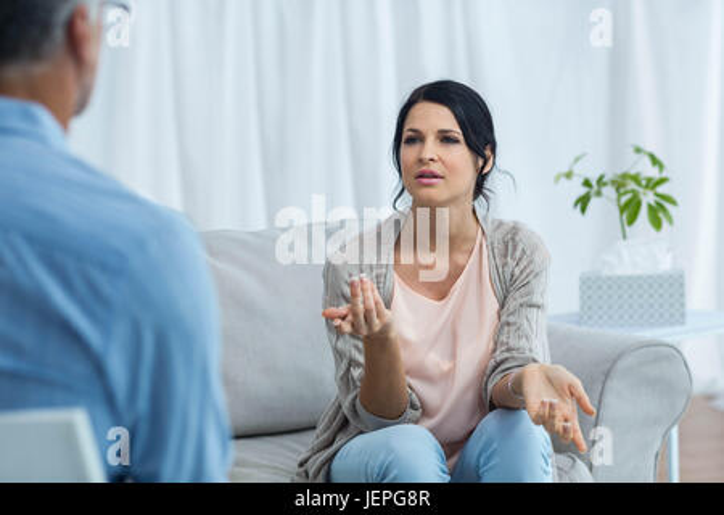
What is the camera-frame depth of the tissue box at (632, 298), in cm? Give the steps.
Edge pixels: (579, 301), (686, 297)
Real span across the view ≈ 22.7 cm
Span in the image = sqrt((686 - 579)^2 + (301 - 297)^2) = 107 px
Focal length ≈ 1900 px
Depth = focal length * real span / span in the image = 1900 * 22.7 / 107 = 403.1 cm
